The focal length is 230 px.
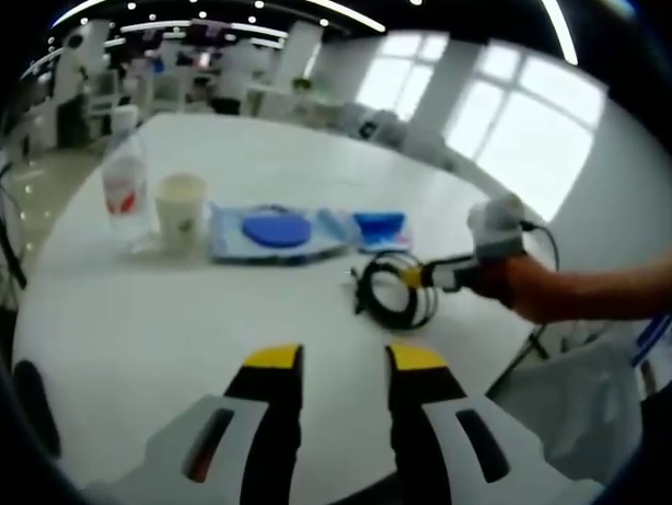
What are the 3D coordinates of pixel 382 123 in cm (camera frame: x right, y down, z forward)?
(48.0, -134.9, 213.6)

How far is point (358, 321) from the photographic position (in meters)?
0.276

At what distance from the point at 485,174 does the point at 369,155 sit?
1.940 m

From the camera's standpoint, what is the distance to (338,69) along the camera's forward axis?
158.82 inches

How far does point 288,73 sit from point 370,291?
5705mm

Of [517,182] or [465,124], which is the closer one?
[517,182]

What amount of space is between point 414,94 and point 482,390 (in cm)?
381.5

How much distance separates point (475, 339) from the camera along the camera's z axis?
0.317 m

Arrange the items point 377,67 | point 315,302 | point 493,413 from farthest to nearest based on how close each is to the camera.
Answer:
point 377,67
point 315,302
point 493,413

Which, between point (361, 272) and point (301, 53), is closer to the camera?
point (361, 272)

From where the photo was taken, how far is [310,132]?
99.1cm

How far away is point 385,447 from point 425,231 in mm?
500

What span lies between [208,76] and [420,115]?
2824mm

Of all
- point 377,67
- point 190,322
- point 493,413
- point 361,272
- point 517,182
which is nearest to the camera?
point 493,413

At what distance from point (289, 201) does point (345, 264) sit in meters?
0.177

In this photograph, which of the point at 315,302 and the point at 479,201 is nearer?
the point at 315,302

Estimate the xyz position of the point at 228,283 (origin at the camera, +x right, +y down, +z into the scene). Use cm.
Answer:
(-12.5, 3.6, 24.9)

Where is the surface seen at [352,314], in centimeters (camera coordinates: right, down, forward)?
(2.1, 7.7, 28.2)

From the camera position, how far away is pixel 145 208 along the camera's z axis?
7.82 inches

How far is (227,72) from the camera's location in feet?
5.595

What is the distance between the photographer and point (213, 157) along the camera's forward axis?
0.475 metres

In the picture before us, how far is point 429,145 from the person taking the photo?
5.065 ft

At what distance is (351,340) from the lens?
252mm
